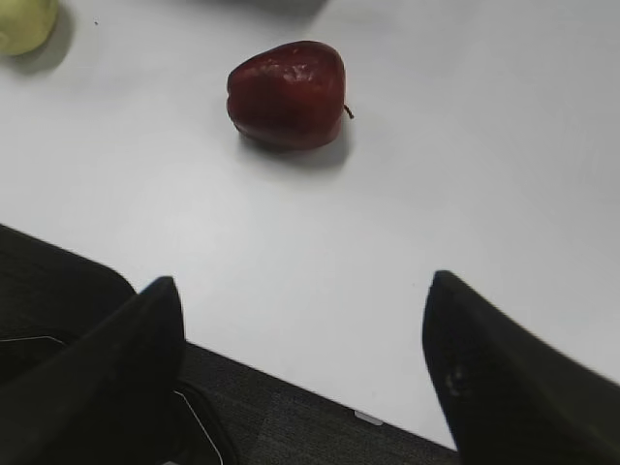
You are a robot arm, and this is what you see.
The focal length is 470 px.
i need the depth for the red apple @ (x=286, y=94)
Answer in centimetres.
29.5 centimetres.
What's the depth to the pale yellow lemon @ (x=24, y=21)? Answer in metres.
0.326 metres.
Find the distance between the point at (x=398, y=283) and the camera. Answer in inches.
12.6 inches.
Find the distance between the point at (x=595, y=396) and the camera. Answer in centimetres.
6.8 centimetres.
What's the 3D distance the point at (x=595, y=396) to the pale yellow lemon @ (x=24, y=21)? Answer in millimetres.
384 millimetres.
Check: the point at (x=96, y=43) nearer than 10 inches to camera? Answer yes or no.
No.
